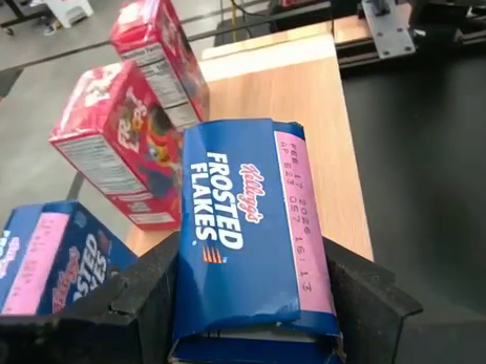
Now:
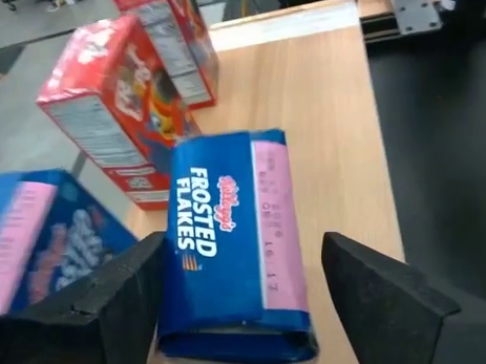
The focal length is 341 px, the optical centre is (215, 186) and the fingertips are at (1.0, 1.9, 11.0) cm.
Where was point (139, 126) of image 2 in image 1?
[138, 157]
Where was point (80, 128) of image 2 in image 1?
[86, 161]
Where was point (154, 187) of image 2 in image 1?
[152, 210]
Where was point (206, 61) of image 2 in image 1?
[197, 92]
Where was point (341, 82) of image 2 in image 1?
[321, 109]
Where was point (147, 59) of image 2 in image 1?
[144, 97]
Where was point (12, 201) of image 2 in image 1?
[35, 230]
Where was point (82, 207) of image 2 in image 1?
[91, 231]
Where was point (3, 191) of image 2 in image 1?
[26, 221]
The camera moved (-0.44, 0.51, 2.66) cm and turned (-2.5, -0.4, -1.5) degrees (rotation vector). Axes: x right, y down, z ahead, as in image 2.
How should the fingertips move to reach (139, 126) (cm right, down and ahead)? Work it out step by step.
Same point in image 1: (138, 157)
Lens distortion: small
With the camera's turn undone = (138, 157) rotated by (2.5, 0.4, 1.5) degrees = (141, 140)
Shift in y = 140 − 126 = 14 px
Pixels from centre = 140 − 186 = -46 px
Depth = (focal length × move down − pixels from centre × move ahead) ÷ shift = (341 × 0.51 − (-46) × 2.66) ÷ 14 = (173.91 − (-122.36)) ÷ 14 = 296.27 ÷ 14 = 21.2 cm
Right of the camera = (x − centre x) × depth ÷ focal length = (139 − 215) × 21.2 ÷ 341 = -4.7 cm
Down from the camera = (y − centre y) × depth ÷ focal length = (126 − 186) × 21.2 ÷ 341 = -3.7 cm
Offset = (right, down, depth) − fingertips = (-4.7, -3.7, 21.2) − (1.0, 1.9, 11.0) = (-5.7, -5.6, 10.2) cm
Between the fingers? no
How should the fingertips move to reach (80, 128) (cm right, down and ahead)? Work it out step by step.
Same point in image 1: (86, 161)
Lens distortion: small
With the camera's turn undone = (86, 161) rotated by (2.5, 0.4, 1.5) degrees = (89, 143)
Shift in y = 143 − 128 = 15 px
Pixels from centre = 143 − 186 = -43 px
Depth = (focal length × move down − pixels from centre × move ahead) ÷ shift = (341 × 0.51 − (-43) × 2.66) ÷ 15 = (173.91 − (-114.38)) ÷ 15 = 288.29 ÷ 15 = 19.2 cm
Right of the camera = (x − centre x) × depth ÷ focal length = (80 − 215) × 19.2 ÷ 341 = -7.6 cm
Down from the camera = (y − centre y) × depth ÷ focal length = (128 − 186) × 19.2 ÷ 341 = -3.3 cm
Offset = (right, down, depth) − fingertips = (-7.6, -3.3, 19.2) − (1.0, 1.9, 11.0) = (-8.6, -5.2, 8.2) cm
Between the fingers? no
